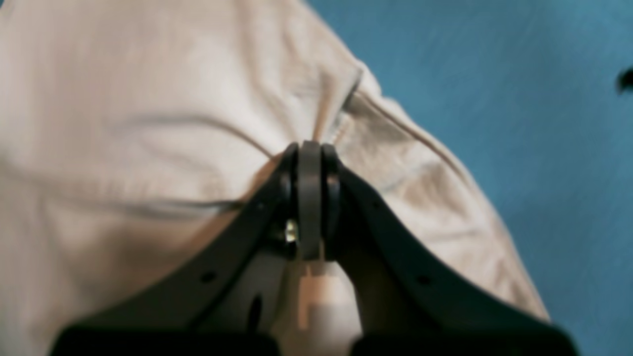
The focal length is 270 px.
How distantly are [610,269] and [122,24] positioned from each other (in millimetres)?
214

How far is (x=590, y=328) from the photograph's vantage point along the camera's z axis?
104mm

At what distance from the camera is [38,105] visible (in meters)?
0.115

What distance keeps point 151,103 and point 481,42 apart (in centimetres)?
12.8

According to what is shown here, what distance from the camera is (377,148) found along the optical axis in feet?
0.347

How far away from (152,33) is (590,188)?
17.8 centimetres

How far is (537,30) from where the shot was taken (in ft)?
0.304

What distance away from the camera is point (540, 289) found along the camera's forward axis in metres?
0.105

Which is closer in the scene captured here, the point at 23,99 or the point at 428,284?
the point at 428,284

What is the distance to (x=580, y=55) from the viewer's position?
9.2cm

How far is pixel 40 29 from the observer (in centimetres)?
11.1

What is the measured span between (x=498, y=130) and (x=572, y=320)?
81mm

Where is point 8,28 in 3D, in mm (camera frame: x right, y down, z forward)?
(-129, -62, 110)

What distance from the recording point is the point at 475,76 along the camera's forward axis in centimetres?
9.7

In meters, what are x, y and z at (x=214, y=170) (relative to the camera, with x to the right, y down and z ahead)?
(-0.043, -0.003, 0.115)

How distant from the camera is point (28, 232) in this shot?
0.405 feet

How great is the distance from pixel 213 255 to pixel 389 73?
85mm

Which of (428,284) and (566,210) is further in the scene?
(566,210)

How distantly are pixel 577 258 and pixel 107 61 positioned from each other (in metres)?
0.202

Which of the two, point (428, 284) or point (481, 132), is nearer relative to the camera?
point (428, 284)

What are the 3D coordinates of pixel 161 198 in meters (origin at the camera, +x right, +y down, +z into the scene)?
(-0.066, 0.008, 0.116)
